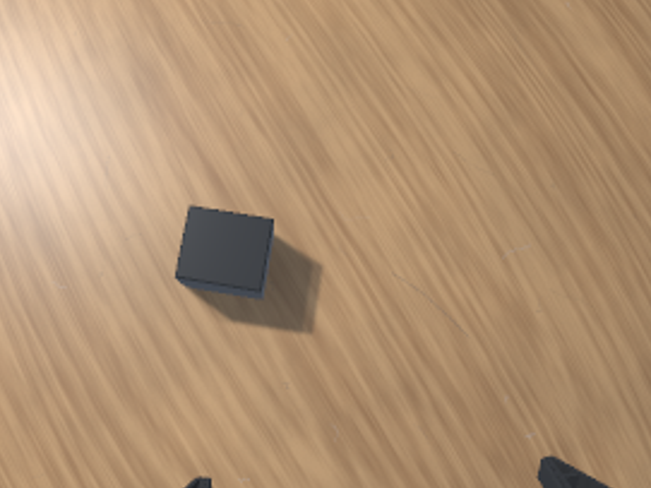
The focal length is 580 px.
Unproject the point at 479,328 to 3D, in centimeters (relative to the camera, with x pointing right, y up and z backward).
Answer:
(7.5, -4.1, -27.3)

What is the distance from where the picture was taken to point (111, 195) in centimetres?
27.2

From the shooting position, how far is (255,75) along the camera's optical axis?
0.291 meters

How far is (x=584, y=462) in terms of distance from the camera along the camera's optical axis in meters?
0.263

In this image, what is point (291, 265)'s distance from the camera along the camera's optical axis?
27.2 centimetres

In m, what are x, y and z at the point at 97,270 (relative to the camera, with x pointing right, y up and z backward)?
(-0.109, -0.013, -0.264)

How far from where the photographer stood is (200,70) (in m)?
0.289

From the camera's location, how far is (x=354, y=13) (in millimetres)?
304

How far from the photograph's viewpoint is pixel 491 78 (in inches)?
11.92

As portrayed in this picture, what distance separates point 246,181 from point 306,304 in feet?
0.216

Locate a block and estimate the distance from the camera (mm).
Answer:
(224, 253), 240 mm

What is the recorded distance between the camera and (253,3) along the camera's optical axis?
11.83 inches
